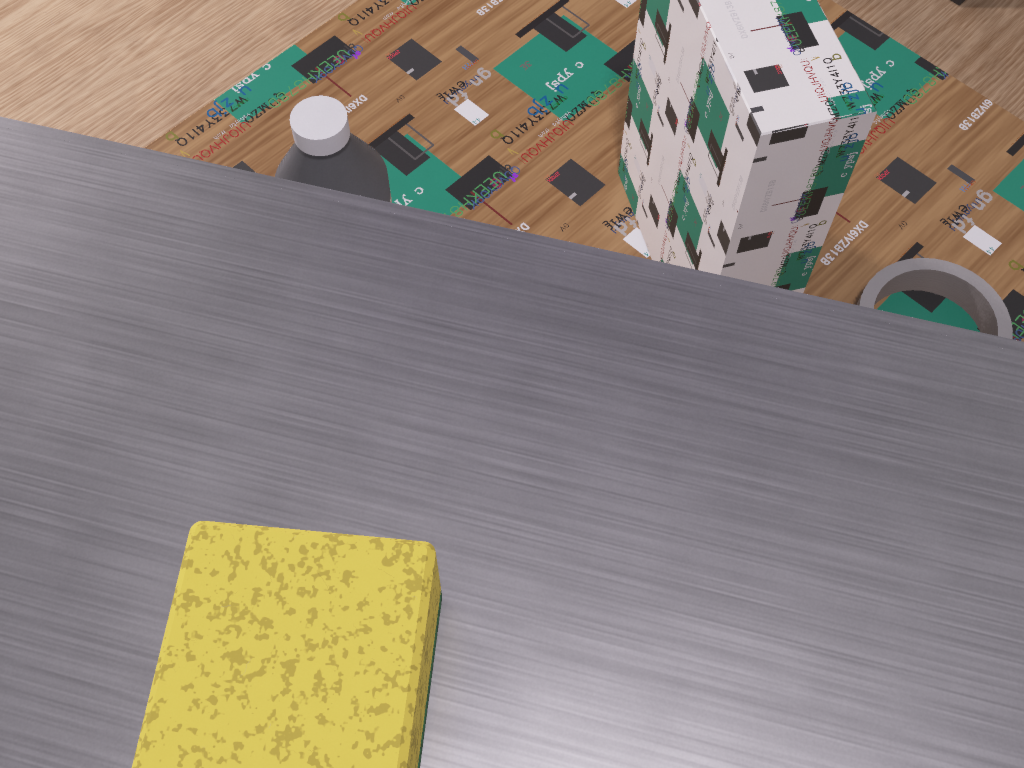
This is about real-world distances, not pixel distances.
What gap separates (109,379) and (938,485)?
0.245 meters

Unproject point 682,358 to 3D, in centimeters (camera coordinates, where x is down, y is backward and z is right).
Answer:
(-0.8, -35.6, 5.2)

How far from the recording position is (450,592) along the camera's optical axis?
1.052 feet

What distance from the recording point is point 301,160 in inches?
24.76

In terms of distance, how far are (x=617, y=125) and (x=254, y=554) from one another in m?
0.603

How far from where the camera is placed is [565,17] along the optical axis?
88.0 centimetres

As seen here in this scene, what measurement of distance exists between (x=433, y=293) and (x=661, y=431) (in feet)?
0.273

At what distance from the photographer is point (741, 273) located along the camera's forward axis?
649mm

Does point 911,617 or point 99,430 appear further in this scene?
point 99,430

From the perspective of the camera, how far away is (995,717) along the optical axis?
30.5 cm

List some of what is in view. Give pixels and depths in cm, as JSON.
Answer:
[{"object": "box", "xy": [740, 135], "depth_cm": 56.8}]

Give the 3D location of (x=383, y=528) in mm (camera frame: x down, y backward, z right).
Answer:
(40, -329, -36)

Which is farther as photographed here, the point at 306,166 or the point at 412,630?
the point at 306,166

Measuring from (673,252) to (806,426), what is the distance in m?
0.388

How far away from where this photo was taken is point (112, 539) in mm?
327

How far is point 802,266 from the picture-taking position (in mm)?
661

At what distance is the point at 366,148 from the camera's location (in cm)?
64.9

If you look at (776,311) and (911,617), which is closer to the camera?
(911,617)
